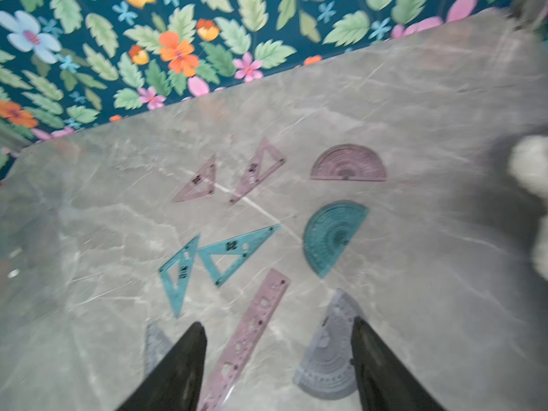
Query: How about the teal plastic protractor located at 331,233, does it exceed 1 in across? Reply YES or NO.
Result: YES
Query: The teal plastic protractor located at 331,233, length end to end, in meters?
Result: 0.092 m
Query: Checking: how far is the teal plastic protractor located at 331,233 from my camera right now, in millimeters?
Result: 292 mm
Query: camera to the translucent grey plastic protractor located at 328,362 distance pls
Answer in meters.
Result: 0.236 m
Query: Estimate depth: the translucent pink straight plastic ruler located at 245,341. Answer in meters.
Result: 0.267 m
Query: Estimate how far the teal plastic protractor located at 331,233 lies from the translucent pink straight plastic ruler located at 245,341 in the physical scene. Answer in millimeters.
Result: 157 mm
